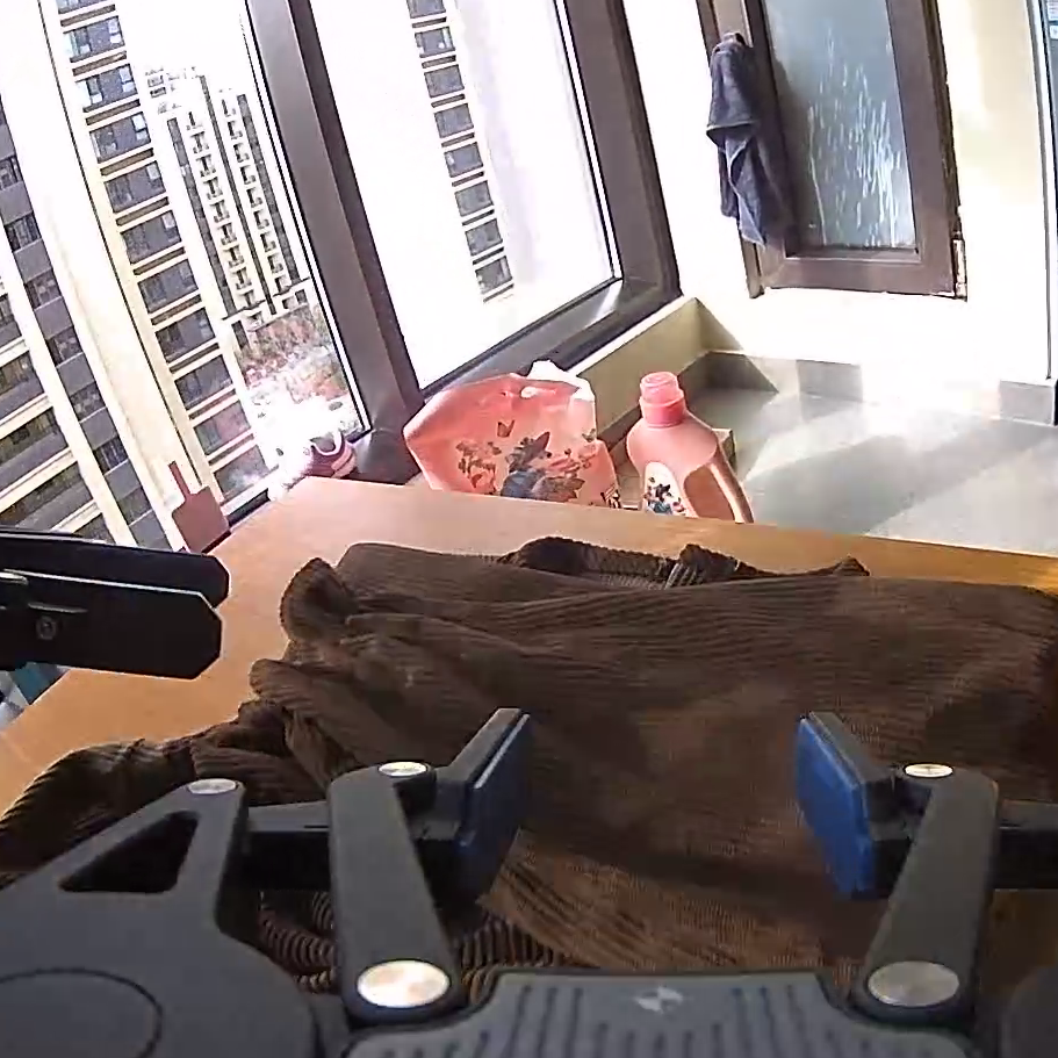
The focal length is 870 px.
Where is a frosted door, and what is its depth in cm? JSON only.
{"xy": [821, 55], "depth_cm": 137.0}
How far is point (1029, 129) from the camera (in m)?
1.204
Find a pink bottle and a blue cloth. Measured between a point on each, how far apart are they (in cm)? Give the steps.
Pink bottle: pixel (676, 459), depth ≈ 114.7 cm
Blue cloth: pixel (741, 142), depth ≈ 145.9 cm
Difference across the image ≈ 62.1 cm
Depth difference = 145.9 - 114.7 = 31.2 cm
Straight-line distance = √(difference across the image² + depth difference²) = √(62.1² + 31.2²) = 69.5 cm
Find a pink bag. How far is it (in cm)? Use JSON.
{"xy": [508, 448], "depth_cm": 112.2}
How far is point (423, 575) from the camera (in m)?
0.357
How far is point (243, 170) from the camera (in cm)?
105.8
